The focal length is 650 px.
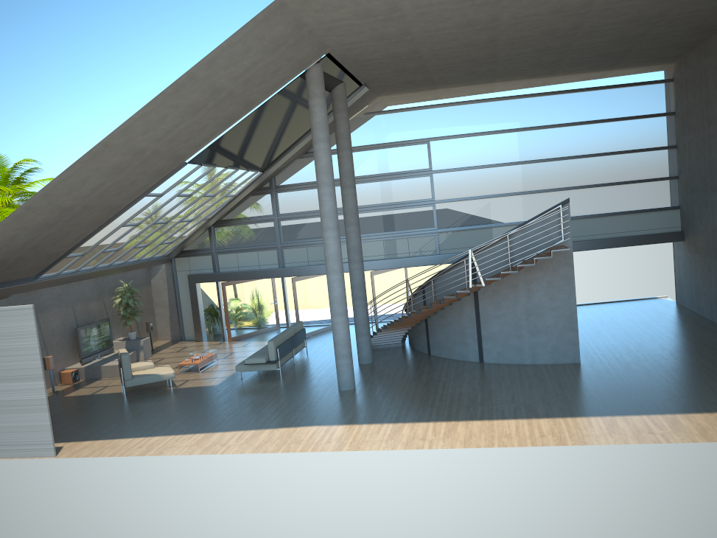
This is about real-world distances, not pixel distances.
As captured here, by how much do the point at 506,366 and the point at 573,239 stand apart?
258 inches

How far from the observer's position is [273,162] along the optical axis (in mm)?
18813

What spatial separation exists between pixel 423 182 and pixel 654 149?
6.83 meters

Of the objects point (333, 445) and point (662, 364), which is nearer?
point (333, 445)

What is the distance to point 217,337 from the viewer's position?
22498 mm

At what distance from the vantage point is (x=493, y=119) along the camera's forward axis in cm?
1940

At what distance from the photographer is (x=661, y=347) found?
15.1m

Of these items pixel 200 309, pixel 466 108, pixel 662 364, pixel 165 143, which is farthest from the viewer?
pixel 200 309

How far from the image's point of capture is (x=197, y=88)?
1117 cm

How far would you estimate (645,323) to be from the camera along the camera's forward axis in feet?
58.4

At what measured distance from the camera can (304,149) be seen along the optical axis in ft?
65.6

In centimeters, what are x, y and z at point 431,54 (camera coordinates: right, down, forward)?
(164, -480, 1471)

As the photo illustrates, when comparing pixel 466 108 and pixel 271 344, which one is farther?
pixel 466 108

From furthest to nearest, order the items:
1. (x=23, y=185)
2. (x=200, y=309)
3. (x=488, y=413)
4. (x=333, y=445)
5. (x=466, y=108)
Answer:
(x=23, y=185)
(x=200, y=309)
(x=466, y=108)
(x=488, y=413)
(x=333, y=445)

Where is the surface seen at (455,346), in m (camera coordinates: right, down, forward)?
(2.34, 1.86, 15.81)

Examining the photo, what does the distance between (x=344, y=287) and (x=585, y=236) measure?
9.15 m

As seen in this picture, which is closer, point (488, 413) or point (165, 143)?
point (488, 413)

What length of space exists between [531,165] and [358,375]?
341 inches

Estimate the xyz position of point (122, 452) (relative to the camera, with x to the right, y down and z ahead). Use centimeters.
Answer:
(-418, 325, 1153)

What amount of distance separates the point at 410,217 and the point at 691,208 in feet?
25.9

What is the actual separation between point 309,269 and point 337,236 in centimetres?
656

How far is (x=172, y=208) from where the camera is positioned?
16840 mm

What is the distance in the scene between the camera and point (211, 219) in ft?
66.9
